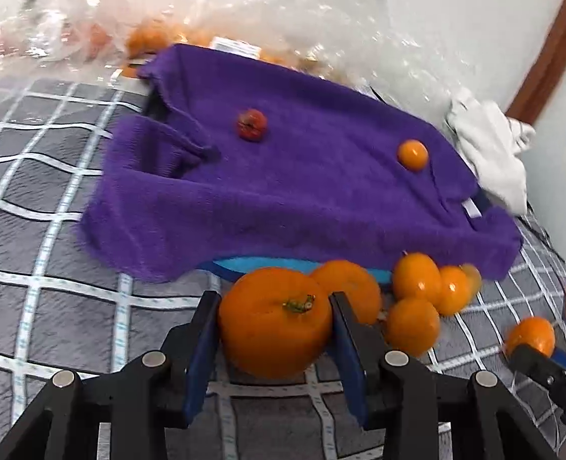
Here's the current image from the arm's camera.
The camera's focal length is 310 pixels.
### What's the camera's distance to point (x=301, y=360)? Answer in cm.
10 centimetres or so.

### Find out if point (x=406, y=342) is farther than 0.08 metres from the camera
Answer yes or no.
Yes.

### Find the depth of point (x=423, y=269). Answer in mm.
172 millimetres.

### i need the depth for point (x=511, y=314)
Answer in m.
About 0.22 metres from the camera.

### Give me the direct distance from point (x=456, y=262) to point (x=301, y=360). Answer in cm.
Estimated: 17 centimetres.

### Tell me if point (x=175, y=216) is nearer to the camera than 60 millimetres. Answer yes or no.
No.

